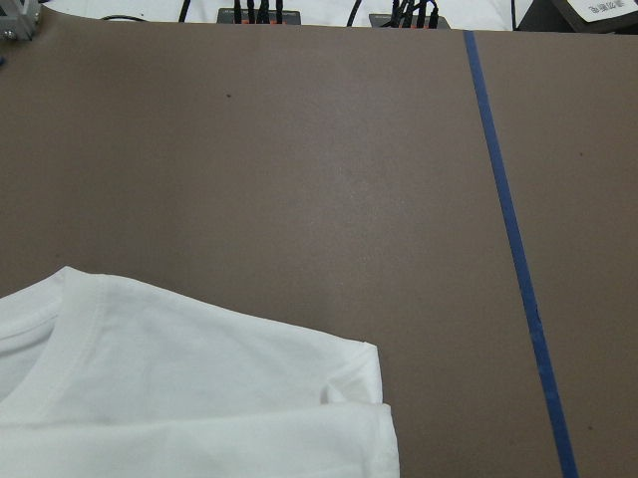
> The surface at [584, 200] from the surface at [22, 137], distance?
A. 65.2 cm B. 43.6 cm
B
> depth from camera for the surface at [506, 232]
A. 34.9 cm B. 18.3 cm C. 127.0 cm D. 66.5 cm
A
> If you measured straight from the surface at [269, 441] to the surface at [3, 342] with a ruler, what would you get?
A. 33.7 cm B. 64.3 cm C. 17.6 cm D. 122.9 cm
C
> Need the closer of the surface at [3, 342] and the surface at [478, 126] to the camera.
A. the surface at [478, 126] B. the surface at [3, 342]
B
> Hey, which is nearer the camera, the surface at [161, 440] or the surface at [584, 200]?
A. the surface at [584, 200] B. the surface at [161, 440]
B
> What distance separates the surface at [269, 441] from the camera?
A. 6.1 cm B. 27.6 cm C. 2.9 cm D. 13.0 cm
B
